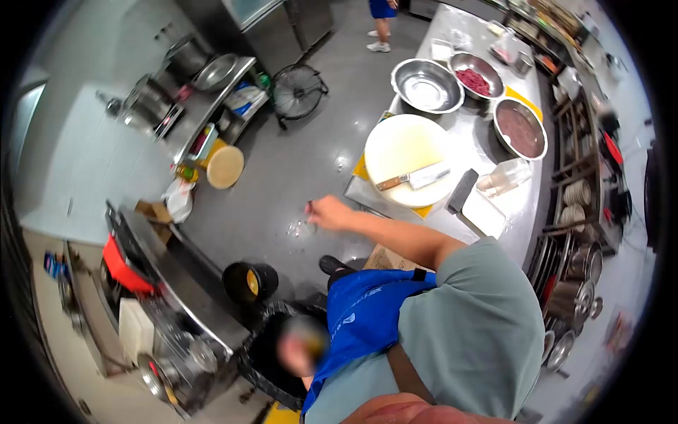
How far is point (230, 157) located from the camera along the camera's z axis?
60.45 inches

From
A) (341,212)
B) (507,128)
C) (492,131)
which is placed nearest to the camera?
(341,212)

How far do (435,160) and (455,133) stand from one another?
0.188 metres

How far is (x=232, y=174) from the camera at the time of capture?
1594mm

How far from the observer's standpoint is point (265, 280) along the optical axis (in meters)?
1.358

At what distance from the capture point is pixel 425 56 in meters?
0.894

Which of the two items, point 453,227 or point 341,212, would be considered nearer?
point 341,212

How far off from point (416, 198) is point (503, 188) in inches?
15.40

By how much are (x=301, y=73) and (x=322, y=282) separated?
5.340ft

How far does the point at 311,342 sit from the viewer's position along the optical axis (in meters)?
0.558

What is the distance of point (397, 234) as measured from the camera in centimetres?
41.5

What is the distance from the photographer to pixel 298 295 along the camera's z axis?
4.922 ft

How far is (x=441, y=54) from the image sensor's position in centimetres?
84.8

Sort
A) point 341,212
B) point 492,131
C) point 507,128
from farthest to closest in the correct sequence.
1. point 492,131
2. point 507,128
3. point 341,212

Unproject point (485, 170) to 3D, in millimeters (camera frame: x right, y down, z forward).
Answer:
(647, -116, 727)

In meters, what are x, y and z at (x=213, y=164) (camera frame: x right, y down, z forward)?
(-0.870, -0.252, 1.439)

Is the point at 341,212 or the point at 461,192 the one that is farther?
the point at 461,192

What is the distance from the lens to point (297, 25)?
1.544 m

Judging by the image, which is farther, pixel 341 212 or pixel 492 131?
pixel 492 131

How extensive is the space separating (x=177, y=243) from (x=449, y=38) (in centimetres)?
248.2

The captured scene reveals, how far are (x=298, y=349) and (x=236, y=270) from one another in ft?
3.441

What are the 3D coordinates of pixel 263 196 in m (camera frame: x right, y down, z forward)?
(-0.532, -0.016, 1.683)

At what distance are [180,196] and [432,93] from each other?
2153mm
